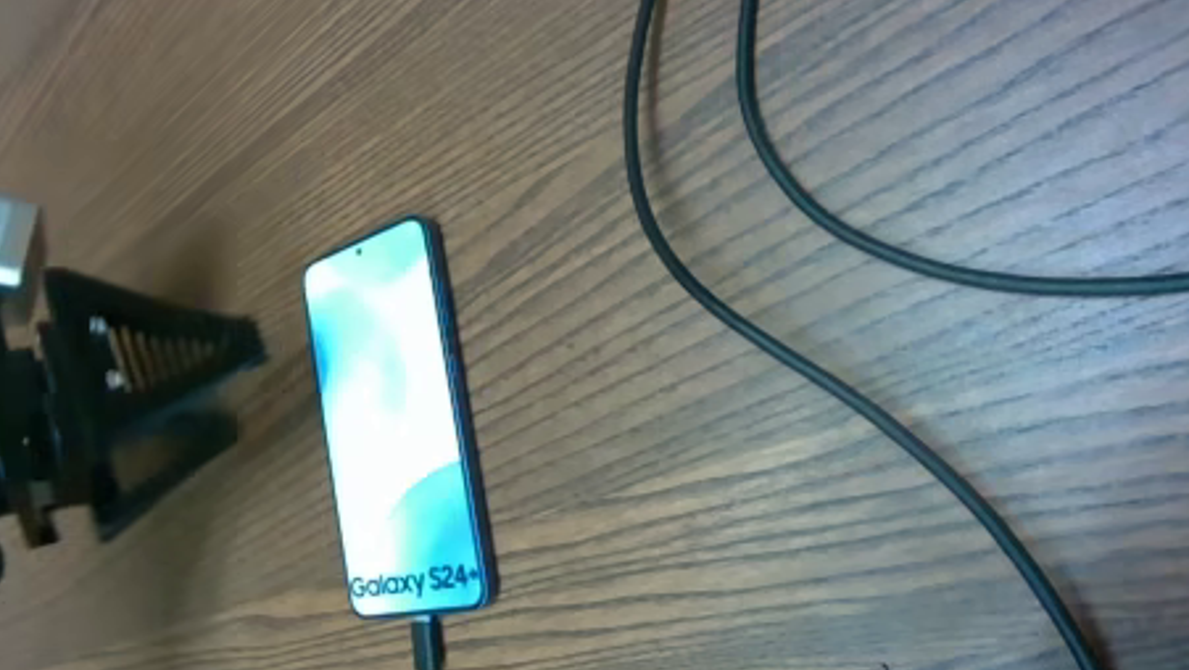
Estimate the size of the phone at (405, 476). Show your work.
Real span: about 15.8 cm
Endpoints: (367, 237), (427, 612)
Span in pixels = sqrt((427 - 367)^2 + (612 - 237)^2) = 380 px
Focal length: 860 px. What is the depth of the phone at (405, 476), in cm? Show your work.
Distance from the camera = focal length * real span / span in pixels = 860 * 15.8 / 380 = 35.8 cm
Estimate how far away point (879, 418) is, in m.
0.236
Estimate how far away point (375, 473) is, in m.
0.362
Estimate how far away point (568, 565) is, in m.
0.317
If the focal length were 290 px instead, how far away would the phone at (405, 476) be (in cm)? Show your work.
Distance from the camera = focal length * real span / span in pixels = 290 * 15.8 / 380 = 12.1 cm
